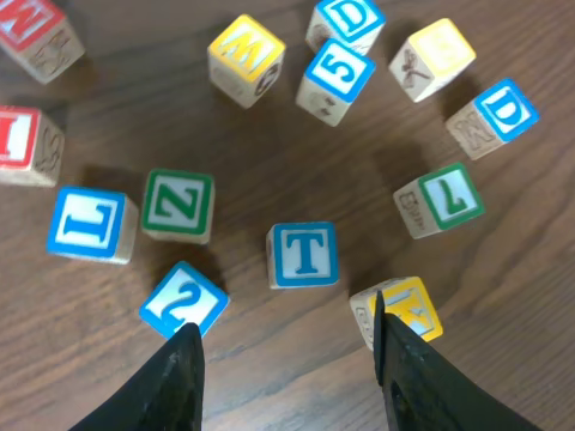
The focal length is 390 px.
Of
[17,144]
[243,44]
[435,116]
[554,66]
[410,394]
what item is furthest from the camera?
[554,66]

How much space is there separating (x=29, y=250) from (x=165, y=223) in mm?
79

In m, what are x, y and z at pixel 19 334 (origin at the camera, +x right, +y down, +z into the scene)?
(-0.130, 0.058, 0.185)

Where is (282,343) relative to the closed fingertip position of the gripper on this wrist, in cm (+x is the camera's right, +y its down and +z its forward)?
(-0.1, 3.2, 10.9)

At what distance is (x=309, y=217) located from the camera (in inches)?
8.65

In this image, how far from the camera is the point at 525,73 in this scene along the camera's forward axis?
263mm

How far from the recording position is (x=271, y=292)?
0.208 meters

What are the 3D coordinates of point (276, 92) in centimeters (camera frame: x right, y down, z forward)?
(-0.7, -7.3, 23.2)

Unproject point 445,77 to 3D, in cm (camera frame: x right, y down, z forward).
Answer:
(9.0, -7.9, 22.3)

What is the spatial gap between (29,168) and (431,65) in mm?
214

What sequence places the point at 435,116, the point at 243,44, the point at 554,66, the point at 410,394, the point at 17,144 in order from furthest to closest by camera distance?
1. the point at 554,66
2. the point at 435,116
3. the point at 243,44
4. the point at 17,144
5. the point at 410,394

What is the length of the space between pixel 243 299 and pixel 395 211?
101 millimetres

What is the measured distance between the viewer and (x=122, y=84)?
21.9 cm

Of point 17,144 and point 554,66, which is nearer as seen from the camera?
point 17,144

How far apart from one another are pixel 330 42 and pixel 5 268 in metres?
0.204

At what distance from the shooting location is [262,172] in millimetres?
221

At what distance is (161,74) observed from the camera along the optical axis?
224 millimetres

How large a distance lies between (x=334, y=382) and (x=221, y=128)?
0.499 feet

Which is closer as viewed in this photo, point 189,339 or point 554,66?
point 189,339

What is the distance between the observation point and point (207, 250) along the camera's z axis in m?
0.207

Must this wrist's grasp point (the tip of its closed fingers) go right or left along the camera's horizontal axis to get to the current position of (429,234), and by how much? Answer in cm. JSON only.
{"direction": "right", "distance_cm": 7.7}

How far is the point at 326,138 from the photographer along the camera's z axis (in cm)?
23.1

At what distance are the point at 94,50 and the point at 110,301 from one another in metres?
0.142

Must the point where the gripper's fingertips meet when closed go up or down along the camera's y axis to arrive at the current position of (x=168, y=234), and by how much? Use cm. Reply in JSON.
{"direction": "up", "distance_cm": 2.6}

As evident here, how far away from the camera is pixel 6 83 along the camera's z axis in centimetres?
20.9

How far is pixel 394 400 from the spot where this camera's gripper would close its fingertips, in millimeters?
28
